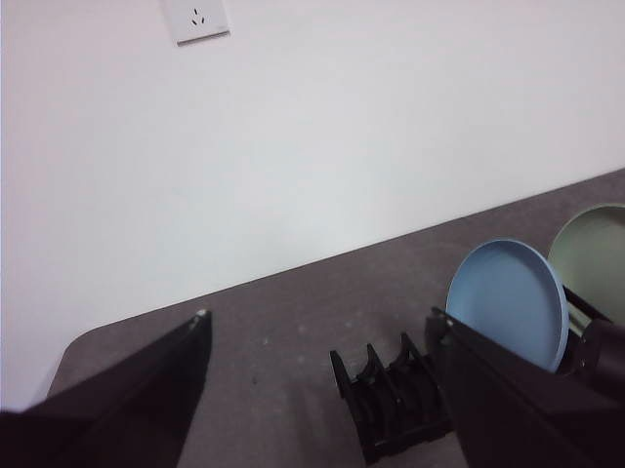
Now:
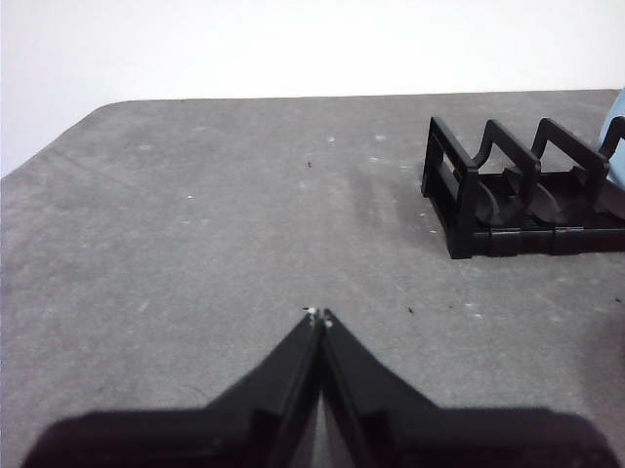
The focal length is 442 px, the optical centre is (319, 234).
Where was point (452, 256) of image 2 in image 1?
[367, 463]
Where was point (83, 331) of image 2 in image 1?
out of view
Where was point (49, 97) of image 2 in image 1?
[21, 348]
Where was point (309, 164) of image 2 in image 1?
[253, 380]
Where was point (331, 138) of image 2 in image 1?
[265, 340]
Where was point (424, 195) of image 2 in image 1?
[341, 397]
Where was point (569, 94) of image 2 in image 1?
[434, 231]
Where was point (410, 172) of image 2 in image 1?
[329, 370]
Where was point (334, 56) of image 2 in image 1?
[251, 251]
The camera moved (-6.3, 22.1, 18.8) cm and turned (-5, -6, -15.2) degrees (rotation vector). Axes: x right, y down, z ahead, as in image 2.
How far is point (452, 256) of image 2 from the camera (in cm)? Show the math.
Same point in image 1: (367, 463)
Lens distortion: small
Without the rotation = (367, 463) rotated by (5, 6, 15.2) degrees = (356, 429)
Parallax in y = 429 − 256 = 173 px
Pixels from centre = 429 − 234 = 195 px
Depth = (focal length × move down − pixels from centre × move ahead) / parallax = (442 × 22.1 − 195 × 18.8) / 173 = (9768.2 − 3666) / 173 = 6102.2 / 173 = 35.3 cm
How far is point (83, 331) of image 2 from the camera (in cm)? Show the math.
Same point in image 1: out of view, so can't triangulate
Estimated depth ≈ 29.2 cm
